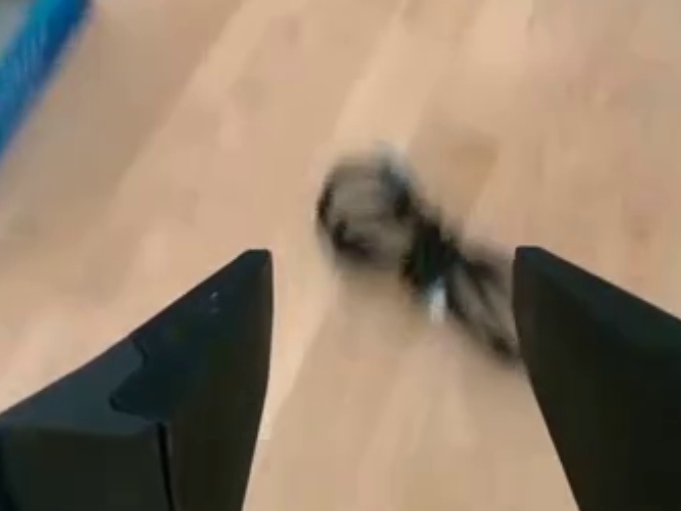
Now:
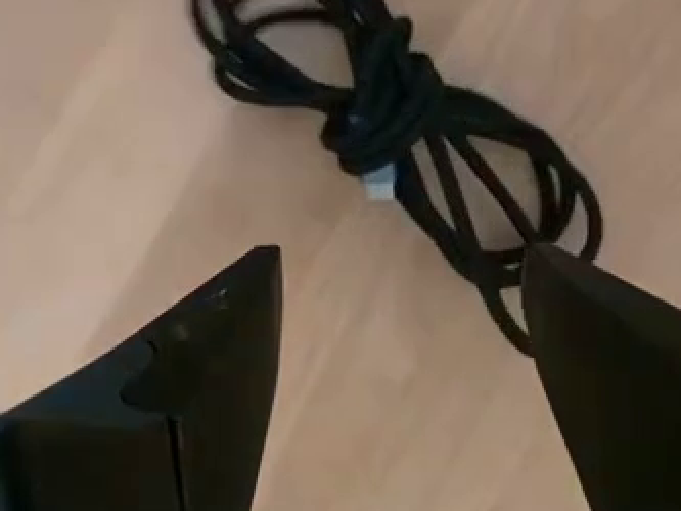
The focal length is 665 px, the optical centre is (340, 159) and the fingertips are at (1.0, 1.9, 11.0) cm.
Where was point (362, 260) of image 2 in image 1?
[431, 372]
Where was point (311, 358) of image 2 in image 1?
[407, 441]
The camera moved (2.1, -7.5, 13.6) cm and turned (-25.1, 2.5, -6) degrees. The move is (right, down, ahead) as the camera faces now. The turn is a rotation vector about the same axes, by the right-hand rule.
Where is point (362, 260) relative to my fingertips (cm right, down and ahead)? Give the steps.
Same point in image 1: (431, 372)
Lens distortion: small
Without the rotation = (431, 372) rotated by (25.1, -2.5, 6) degrees = (391, 80)
Shift in y = 80 - 260 = -180 px
Pixels from centre = 80 - 159 = -79 px
Depth = (focal length · move down - pixels from centre · move ahead) / shift = (665 · (-7.5) - (-79) · 13.6) / (-180) = (-4987.5 - (-1074.4)) / (-180) = -3913.1 / (-180) = 21.7 cm
Right of the camera = (x - centre x) · depth / focal length = (362 - 340) · 21.7 / 665 = 0.7 cm
Down from the camera = (y - centre y) · depth / focal length = (260 - 159) · 21.7 / 665 = 3.3 cm
Offset = (right, down, depth) - fingertips = (0.7, 3.3, 21.7) - (1.0, 1.9, 11.0) = (-0.3, 1.4, 10.7) cm
Would the fingertips close on that exact spot? no
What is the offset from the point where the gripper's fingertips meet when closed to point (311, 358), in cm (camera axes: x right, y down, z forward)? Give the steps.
Same point in image 1: (407, 441)
Lens distortion: small
Without the rotation = (407, 441) rotated by (25.1, -2.5, 6) degrees = (361, 138)
Shift in y = 138 - 358 = -220 px
Pixels from centre = 138 - 159 = -21 px
Depth = (focal length · move down - pixels from centre · move ahead) / shift = (665 · (-7.5) - (-21) · 13.6) / (-220) = (-4987.5 - (-285.6)) / (-220) = -4701.9 / (-220) = 21.4 cm
Right of the camera = (x - centre x) · depth / focal length = (311 - 340) · 21.4 / 665 = -0.9 cm
Down from the camera = (y - centre y) · depth / focal length = (358 - 159) · 21.4 / 665 = 6.4 cm
Offset = (right, down, depth) - fingertips = (-0.9, 6.4, 21.4) - (1.0, 1.9, 11.0) = (-1.9, 4.5, 10.4) cm
Would the fingertips close on that exact spot? no
